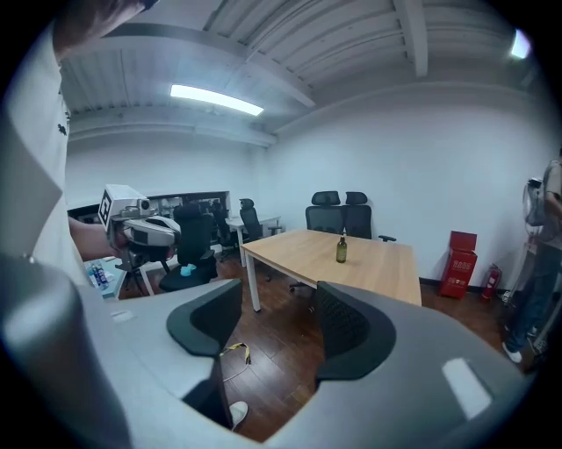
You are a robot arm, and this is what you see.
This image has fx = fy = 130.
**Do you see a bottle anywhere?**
Yes.

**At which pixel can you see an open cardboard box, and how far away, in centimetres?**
Not visible.

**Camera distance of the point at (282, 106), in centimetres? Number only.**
170

